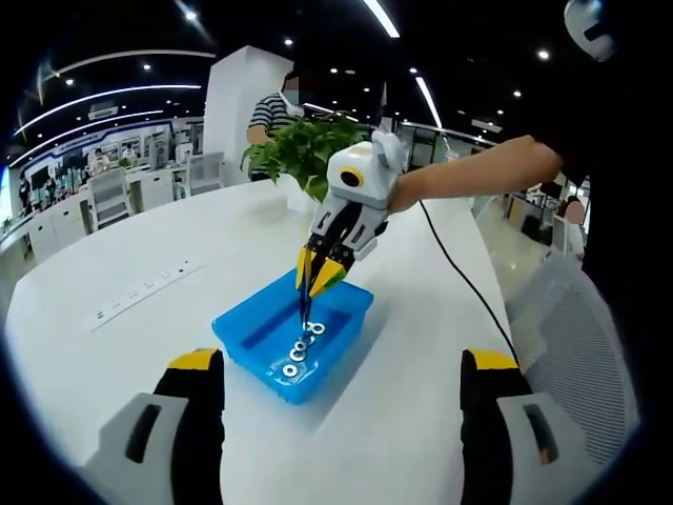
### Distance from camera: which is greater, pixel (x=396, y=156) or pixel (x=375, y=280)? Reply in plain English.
Pixel (x=375, y=280) is more distant.

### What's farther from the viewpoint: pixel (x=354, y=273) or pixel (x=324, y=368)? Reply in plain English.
Pixel (x=354, y=273) is further away.

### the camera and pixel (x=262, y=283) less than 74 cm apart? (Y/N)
Y.

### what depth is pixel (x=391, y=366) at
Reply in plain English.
The camera is 23.9 cm from pixel (x=391, y=366).

